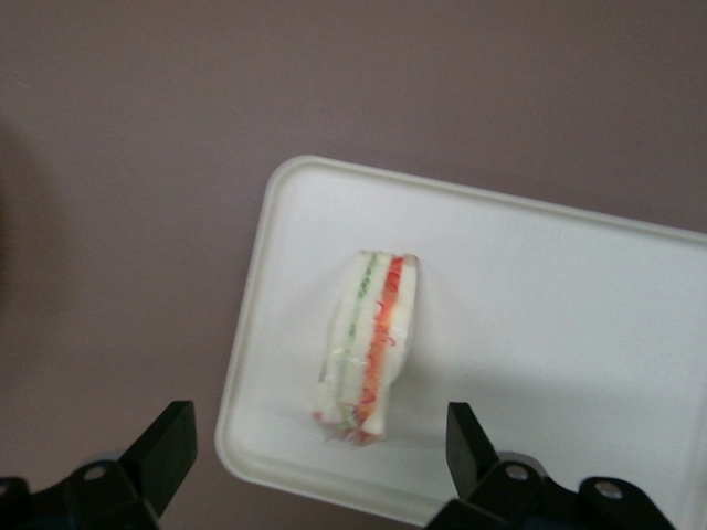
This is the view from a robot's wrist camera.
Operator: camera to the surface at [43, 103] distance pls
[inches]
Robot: 14.6 in
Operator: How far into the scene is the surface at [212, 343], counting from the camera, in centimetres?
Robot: 35.6 cm
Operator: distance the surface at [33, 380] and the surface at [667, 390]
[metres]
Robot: 0.518 m
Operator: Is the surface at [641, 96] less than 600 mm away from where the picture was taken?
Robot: yes
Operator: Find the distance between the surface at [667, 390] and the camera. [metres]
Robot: 0.321 m
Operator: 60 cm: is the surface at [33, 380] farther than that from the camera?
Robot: no
